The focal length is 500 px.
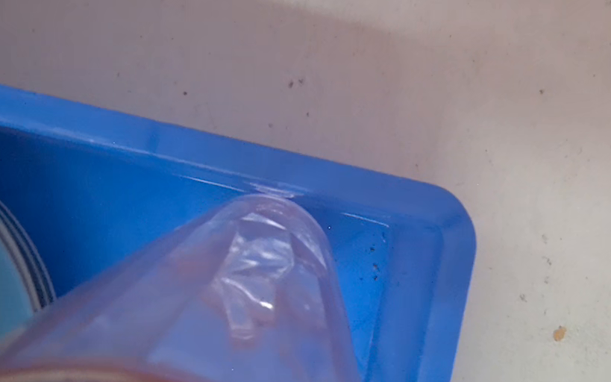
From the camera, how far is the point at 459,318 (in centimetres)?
15.8

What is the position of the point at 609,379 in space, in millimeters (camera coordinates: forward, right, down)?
(247, 160, 93)

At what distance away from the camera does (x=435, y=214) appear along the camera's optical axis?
0.159m

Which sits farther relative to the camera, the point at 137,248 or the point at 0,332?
the point at 137,248

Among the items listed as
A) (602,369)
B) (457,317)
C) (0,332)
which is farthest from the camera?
(602,369)

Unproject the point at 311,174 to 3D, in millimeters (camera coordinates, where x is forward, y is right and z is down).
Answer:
(162, 3, -5)

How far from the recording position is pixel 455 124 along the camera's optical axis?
0.836 ft

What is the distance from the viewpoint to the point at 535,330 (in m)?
0.250

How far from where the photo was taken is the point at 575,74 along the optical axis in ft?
0.824

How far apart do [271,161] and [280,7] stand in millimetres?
128

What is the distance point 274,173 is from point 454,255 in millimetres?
63

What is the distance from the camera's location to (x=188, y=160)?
0.163 m

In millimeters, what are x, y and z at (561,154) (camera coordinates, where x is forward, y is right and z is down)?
(251, 136, -18)

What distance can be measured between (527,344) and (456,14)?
16.7 centimetres

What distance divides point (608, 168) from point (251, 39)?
199 millimetres

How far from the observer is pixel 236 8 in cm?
26.4

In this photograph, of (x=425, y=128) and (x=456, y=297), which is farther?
(x=425, y=128)

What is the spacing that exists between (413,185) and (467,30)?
13.4cm

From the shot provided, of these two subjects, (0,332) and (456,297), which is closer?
(456,297)

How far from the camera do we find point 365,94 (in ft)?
0.847

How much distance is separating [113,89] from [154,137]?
11.8 cm

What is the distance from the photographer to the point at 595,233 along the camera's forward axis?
0.249 m

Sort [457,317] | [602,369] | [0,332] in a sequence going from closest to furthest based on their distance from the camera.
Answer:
1. [457,317]
2. [0,332]
3. [602,369]
